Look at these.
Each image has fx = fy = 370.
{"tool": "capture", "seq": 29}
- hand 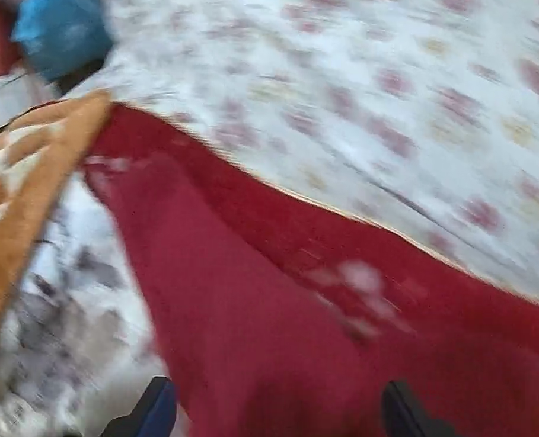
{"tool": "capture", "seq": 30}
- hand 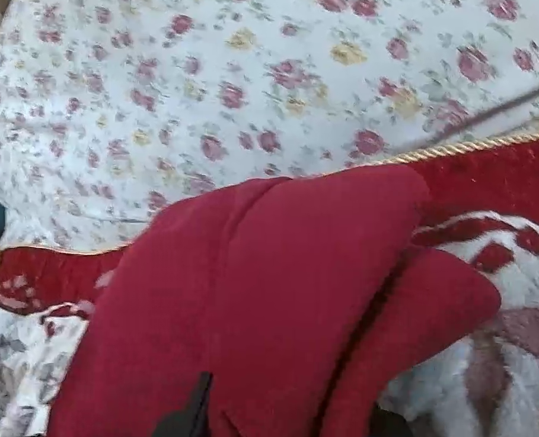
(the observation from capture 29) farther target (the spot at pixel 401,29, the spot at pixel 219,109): The spot at pixel 219,109.
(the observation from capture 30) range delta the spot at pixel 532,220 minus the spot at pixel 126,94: -25 centimeters.
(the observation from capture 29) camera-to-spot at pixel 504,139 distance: 25 centimeters.
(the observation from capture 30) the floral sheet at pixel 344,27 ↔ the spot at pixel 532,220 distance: 22 centimeters.
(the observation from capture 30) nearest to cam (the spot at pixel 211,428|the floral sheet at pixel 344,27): The spot at pixel 211,428.
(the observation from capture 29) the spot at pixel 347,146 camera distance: 34 centimeters.
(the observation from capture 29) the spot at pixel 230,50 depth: 40 centimeters.
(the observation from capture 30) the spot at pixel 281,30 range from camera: 31 centimeters.
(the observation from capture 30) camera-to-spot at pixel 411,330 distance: 10 centimeters.
